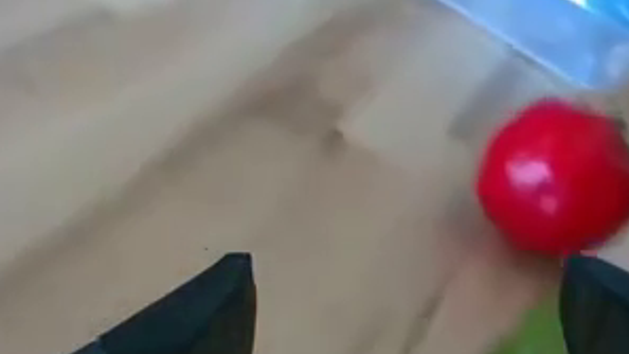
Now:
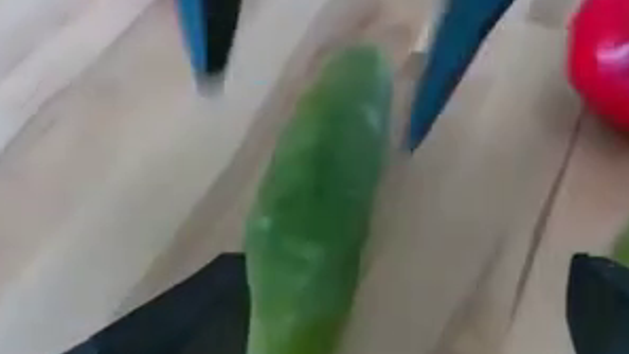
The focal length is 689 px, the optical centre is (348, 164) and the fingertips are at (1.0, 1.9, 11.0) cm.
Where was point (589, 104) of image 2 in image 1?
[490, 217]
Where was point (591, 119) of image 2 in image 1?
[489, 231]
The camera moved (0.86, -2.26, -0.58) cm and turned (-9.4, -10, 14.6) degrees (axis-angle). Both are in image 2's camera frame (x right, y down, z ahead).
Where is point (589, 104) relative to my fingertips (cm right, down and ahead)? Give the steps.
Same point in image 1: (490, 217)
Lens distortion: small
With the camera's turn undone = (490, 217) rotated by (9.4, 10, -14.6) degrees = (616, 49)
Disparity in y = 49 − 104 = -55 px
Pixels from centre = 49 − 164 = -115 px
Depth = (focal length × move down − pixels from centre × move ahead) ÷ disparity = (689 × (-2.26) − (-115) × (-0.58)) ÷ (-55) = (-1557.14 − 66.7) ÷ (-55) = -1623.84 ÷ (-55) = 29.5 cm
Right of the camera = (x − centre x) × depth ÷ focal length = (589 − 348) × 29.5 ÷ 689 = 10.3 cm
Down from the camera = (y − centre y) × depth ÷ focal length = (104 − 164) × 29.5 ÷ 689 = -2.6 cm
Offset = (right, down, depth) − fingertips = (10.3, -2.6, 29.5) − (1.0, 1.9, 11.0) = (9.3, -4.5, 18.5) cm
Between the fingers? no
